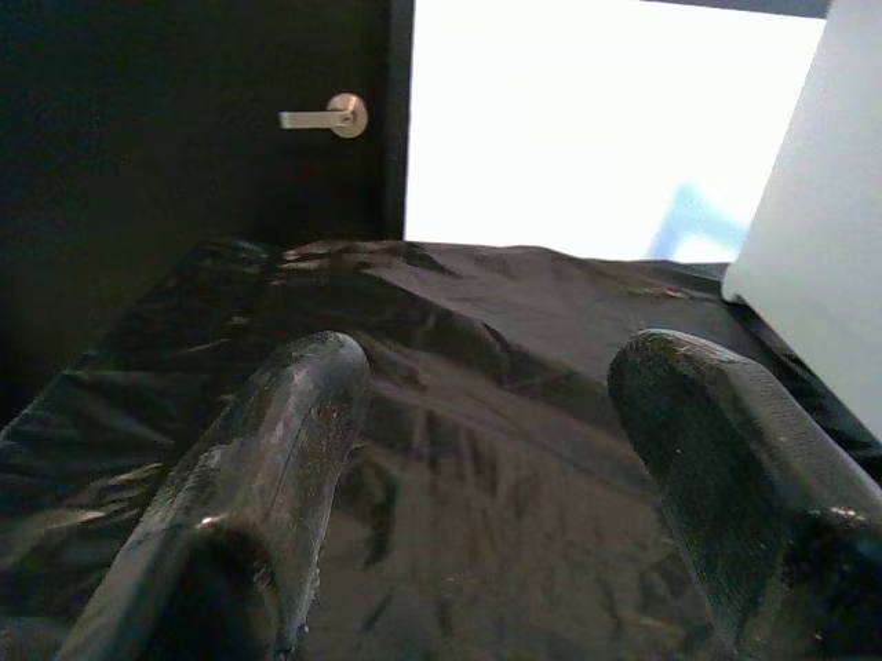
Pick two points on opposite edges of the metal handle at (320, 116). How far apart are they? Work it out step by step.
Real span ≈ 12.0 cm
Edge pixels: (279, 116), (367, 116)
Apparent span = 367 − 279 = 88 px
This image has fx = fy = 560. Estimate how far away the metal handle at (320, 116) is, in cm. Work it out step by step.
Depth = focal length × real span ÷ apparent span = 560 × 12.0 ÷ 88 = 76.4 cm
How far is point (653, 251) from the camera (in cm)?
82.5
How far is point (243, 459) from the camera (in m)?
0.063
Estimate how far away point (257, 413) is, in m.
0.069
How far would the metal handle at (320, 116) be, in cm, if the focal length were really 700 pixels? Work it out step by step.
Depth = focal length × real span ÷ apparent span = 700 × 12.0 ÷ 88 = 95.5 cm
